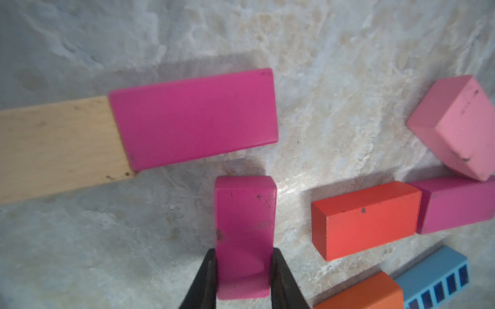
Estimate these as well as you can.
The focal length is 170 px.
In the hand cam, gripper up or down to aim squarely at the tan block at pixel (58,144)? up
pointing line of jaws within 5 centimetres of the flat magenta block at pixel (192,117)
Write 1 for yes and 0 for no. 0
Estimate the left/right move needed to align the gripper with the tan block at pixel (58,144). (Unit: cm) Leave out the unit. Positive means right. -6.8
